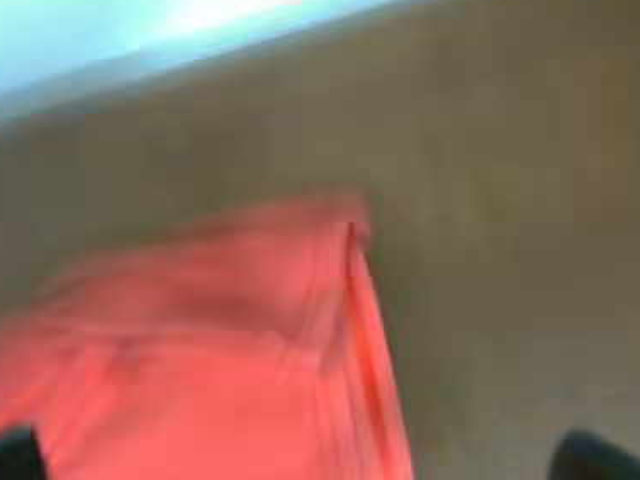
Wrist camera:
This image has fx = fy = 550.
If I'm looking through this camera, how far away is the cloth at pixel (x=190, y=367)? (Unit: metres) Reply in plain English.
Approximately 0.29 meters.
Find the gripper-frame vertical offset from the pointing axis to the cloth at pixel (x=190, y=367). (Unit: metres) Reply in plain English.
Go 0.10 meters down.
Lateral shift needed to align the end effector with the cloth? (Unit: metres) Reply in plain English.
Roughly 0.06 meters to the left for the cloth.
